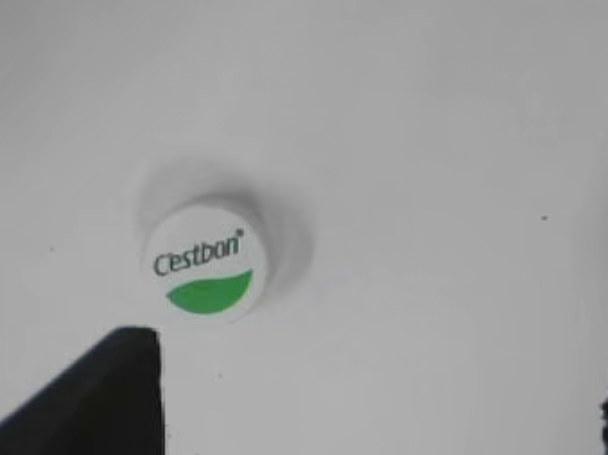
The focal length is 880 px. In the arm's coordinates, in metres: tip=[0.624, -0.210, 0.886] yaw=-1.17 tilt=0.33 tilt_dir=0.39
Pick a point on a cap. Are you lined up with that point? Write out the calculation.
Cap: at (205, 260)
Spot straight below the gripper: (381, 267)
Gap right in the image ≈ -0.044 m
Gap up in the image ≈ 0.002 m
Image right, in the arm's axes = (cos(yaw), sin(yaw)) = (cos(-1.17), sin(-1.17)) = (0.390, -0.921)
Image up, in the arm's axes = (-sin(yaw), cos(yaw)) = (0.921, 0.390)
Move = gap right × image right + gap up × image up = -0.044 × (0.390, -0.921) + 0.002 × (0.921, 0.390) = (-0.015, 0.041) m
New position = tip + move = (0.624, -0.210) + (-0.015, 0.041) = (0.609, -0.169) m
Length of the move = √((-0.015)² + 0.041²) = 0.044 m
Lined up (within 0.02 m)? 0.044 ≥ 0.02, so no
